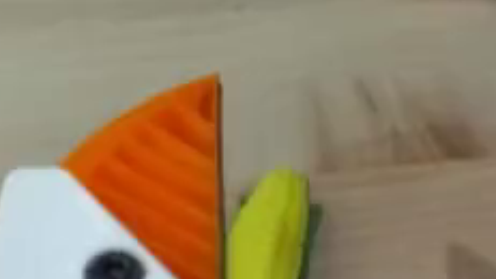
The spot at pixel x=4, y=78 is 0.0 cm above the table.
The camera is 31.6 cm above the table.
